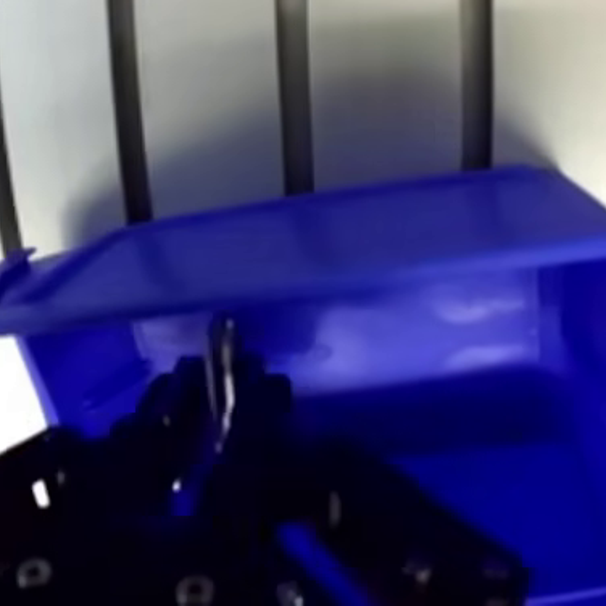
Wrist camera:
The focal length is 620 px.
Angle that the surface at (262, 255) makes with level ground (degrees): 89
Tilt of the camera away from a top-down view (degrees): 24
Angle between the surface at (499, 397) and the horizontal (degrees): 8
